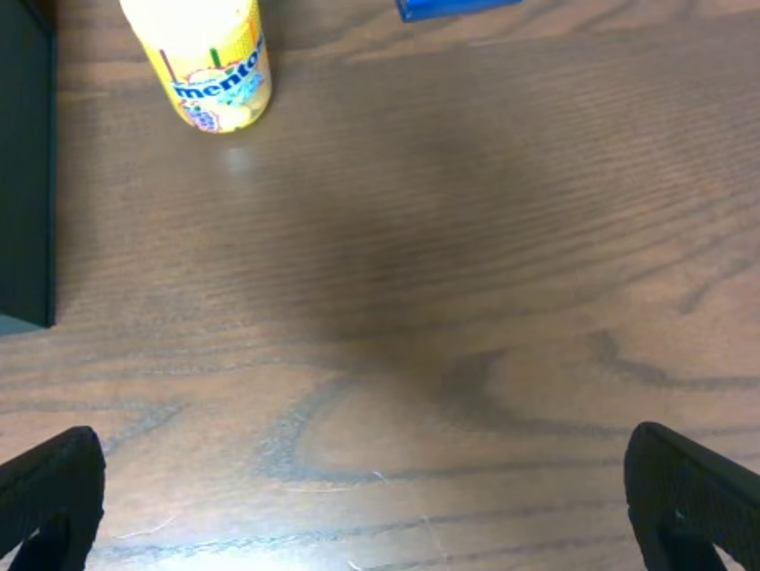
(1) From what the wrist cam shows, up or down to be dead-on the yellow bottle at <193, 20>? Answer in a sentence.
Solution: In this camera frame, the fingers aim at the yellow bottle at <193, 20> once they move up.
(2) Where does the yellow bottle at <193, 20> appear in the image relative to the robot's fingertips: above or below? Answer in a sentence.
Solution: The yellow bottle at <193, 20> appears above the robot's fingertips in the image.
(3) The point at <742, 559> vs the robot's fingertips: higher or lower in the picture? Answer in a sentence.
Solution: The point at <742, 559> is lower in the picture.
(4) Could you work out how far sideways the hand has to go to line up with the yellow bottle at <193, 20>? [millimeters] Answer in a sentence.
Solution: The side-to-side move that centers the gripper on the yellow bottle at <193, 20> is 68 mm to the left.
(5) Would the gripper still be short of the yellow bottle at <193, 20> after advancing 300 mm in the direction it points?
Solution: No
